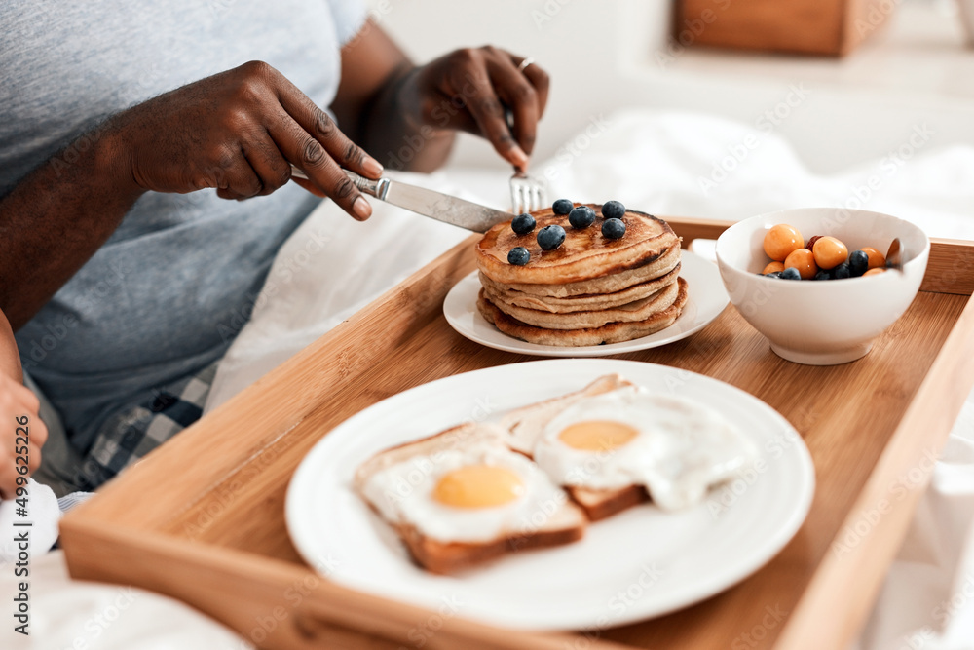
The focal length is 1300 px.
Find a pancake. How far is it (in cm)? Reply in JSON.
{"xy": [584, 334], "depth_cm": 82.9}
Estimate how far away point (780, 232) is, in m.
0.831
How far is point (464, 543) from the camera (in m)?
0.618
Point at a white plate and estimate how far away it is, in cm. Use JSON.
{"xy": [567, 573], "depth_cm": 61.8}
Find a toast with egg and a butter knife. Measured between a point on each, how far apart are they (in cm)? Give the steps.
Toast with egg: pixel (628, 445), depth ≈ 66.1 cm
Butter knife: pixel (426, 202), depth ≈ 90.3 cm
Gap across the image ≈ 18.6 cm
Depth gap = 90.3 - 66.1 = 24.2 cm
Distance = sqrt(gap across the image^2 + depth gap^2) = sqrt(18.6^2 + 24.2^2) = 30.5 cm
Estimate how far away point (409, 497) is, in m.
0.649
